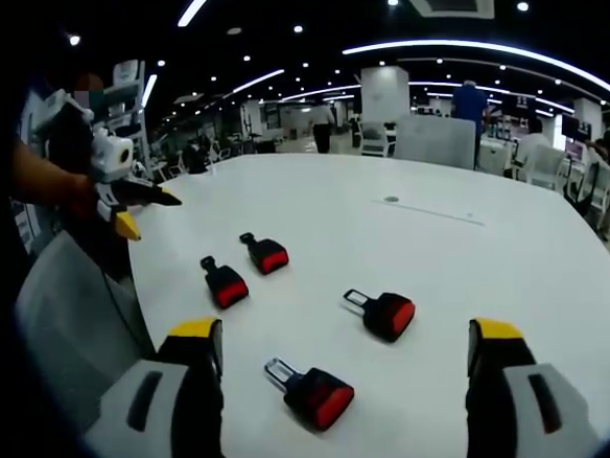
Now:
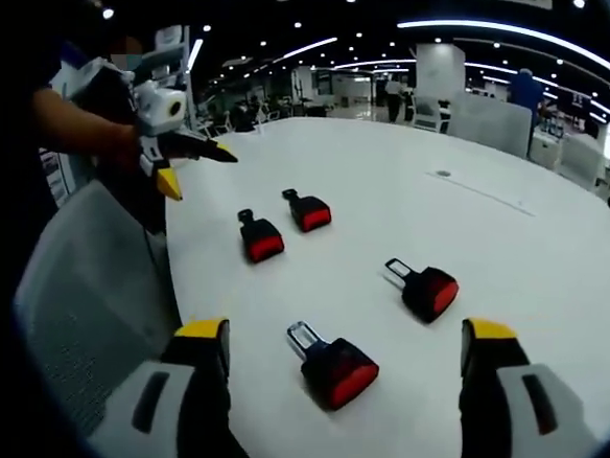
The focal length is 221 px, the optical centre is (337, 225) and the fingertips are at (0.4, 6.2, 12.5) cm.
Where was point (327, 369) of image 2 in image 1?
[306, 396]
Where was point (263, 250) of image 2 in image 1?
[230, 296]
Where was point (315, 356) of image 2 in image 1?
[294, 387]
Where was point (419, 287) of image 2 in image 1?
[377, 312]
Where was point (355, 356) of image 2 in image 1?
[330, 381]
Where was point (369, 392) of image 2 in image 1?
[350, 412]
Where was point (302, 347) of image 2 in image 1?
[281, 381]
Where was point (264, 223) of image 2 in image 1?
[227, 269]
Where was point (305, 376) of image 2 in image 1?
[289, 406]
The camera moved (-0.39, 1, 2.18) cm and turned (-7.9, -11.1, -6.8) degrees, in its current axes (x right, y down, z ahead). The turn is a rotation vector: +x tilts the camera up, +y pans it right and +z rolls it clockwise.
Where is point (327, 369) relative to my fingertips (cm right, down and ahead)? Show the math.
Same point in image 1: (306, 396)
Lens distortion: too large to triangulate
Depth by eye ≈ 13.9 cm
Right of the camera ≈ -0.7 cm
Down from the camera ≈ 10.7 cm
From the fingertips = (right, down, depth) − fingertips = (-0.7, 10.7, 13.9) − (0.4, 6.2, 12.5) = (-1.1, 4.5, 1.4) cm
Would the fingertips close on that exact spot? no
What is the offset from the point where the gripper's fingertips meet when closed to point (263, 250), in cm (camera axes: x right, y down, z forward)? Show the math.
Same point in image 1: (230, 296)
Lens distortion: too large to triangulate
Depth by eye ≈ 27.5 cm
Right of the camera ≈ -9.6 cm
Down from the camera ≈ 3.2 cm
From the fingertips = (right, down, depth) − fingertips = (-9.6, 3.2, 27.5) − (0.4, 6.2, 12.5) = (-10.0, -3.0, 15.0) cm
Would the fingertips close on that exact spot? no
